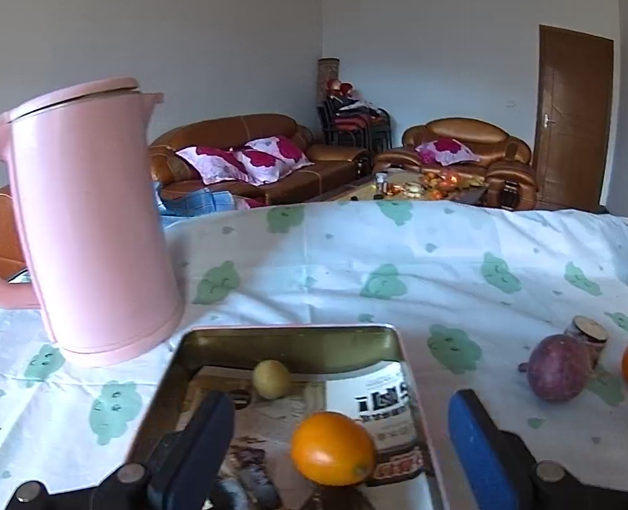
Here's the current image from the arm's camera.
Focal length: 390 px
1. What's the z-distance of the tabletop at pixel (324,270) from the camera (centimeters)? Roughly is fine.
~41 cm
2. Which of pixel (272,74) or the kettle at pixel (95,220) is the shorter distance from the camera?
The kettle at pixel (95,220)
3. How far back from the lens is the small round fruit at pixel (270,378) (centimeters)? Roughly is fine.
~24 cm
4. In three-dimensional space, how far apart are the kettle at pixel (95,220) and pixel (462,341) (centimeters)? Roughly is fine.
~31 cm
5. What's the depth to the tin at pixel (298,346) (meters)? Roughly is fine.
~0.26 m
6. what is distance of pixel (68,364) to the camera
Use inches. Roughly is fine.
~11 in
